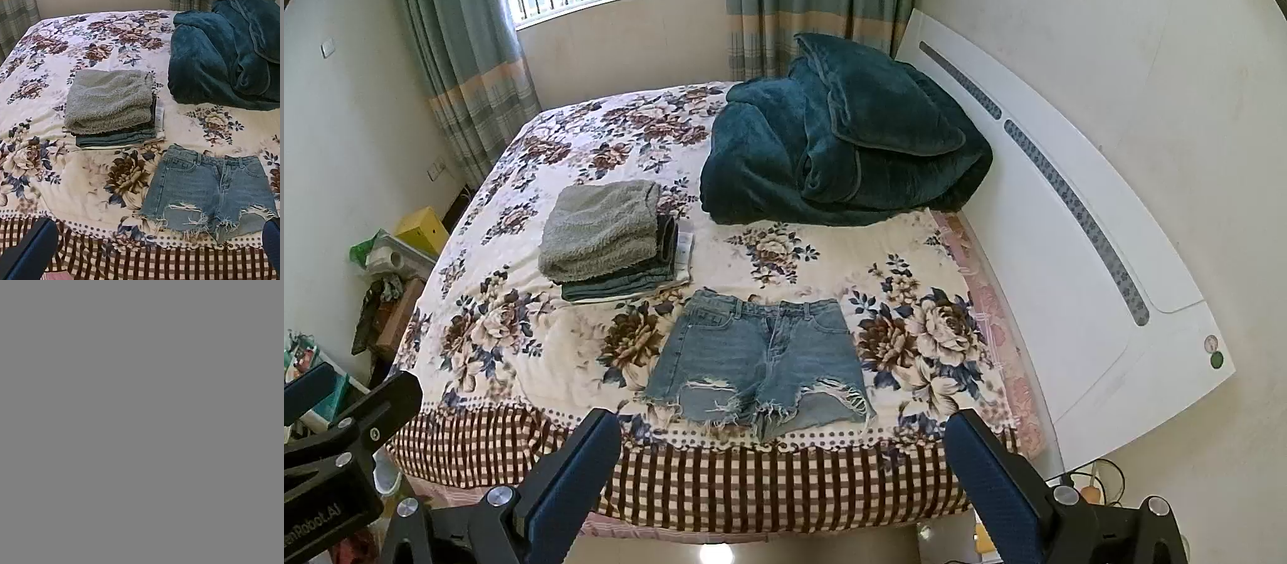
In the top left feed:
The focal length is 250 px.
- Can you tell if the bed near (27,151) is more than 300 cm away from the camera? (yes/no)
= no
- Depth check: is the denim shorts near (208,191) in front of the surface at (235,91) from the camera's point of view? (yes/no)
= yes
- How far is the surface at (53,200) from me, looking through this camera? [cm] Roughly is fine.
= 87
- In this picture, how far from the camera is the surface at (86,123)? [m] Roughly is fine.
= 0.89
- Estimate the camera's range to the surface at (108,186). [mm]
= 907
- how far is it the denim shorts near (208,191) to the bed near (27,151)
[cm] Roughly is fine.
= 78
